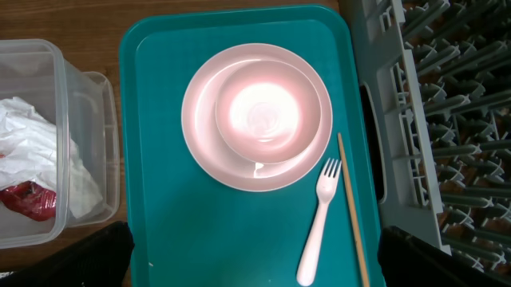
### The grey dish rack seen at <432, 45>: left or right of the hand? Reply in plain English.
To bring the tool in line with the grey dish rack seen at <432, 45>, nudge it right.

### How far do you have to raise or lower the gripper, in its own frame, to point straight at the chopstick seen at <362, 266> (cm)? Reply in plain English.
The gripper's vertical error to the chopstick seen at <362, 266>, expressed in its own frame, is 19.4 cm down.

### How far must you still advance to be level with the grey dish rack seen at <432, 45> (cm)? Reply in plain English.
Along the gripper's pointing direction, the grey dish rack seen at <432, 45> lies ahead of the fingertips by 28.6 cm.

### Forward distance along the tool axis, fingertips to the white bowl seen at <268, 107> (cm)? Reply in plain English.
In the gripper's forward direction, the gap from the tips to the white bowl seen at <268, 107> measures 24.8 cm.

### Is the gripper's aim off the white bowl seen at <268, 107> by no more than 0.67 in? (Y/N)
N

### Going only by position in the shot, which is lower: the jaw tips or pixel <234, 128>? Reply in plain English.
In the shot, the jaw tips appear lower than pixel <234, 128>.

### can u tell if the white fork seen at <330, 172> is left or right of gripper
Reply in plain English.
In this image, the white fork seen at <330, 172> sits on the gripper's right.

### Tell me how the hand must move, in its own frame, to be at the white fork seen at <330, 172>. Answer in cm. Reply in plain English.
The TCP reaches the white fork seen at <330, 172> after a tool-frame translation of 9.5 cm to the right, 10.5 cm down and 20.9 cm forward.

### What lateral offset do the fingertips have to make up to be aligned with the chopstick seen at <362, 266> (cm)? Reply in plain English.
Compared with the fingertips, the chopstick seen at <362, 266> sits off to the side by 12.8 cm to the right.

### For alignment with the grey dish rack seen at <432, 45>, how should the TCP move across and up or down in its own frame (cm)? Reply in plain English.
To line the gripper up with the grey dish rack seen at <432, 45> in its own frame, it should move 22.8 cm to the right and 4.2 cm up.

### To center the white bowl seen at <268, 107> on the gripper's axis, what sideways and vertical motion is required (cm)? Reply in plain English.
To center the white bowl seen at <268, 107> on the tool axis, the gripper moves 1.6 cm to the right and 3.1 cm down.

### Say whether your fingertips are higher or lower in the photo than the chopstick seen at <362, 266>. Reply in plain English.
The fingertips are higher in the photo.

